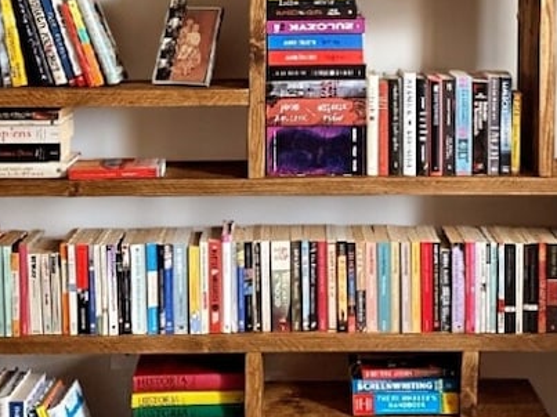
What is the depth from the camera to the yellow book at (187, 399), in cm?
296.7
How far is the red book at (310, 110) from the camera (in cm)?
288.1
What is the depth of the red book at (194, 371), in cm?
297.3
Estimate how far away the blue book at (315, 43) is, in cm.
287.3
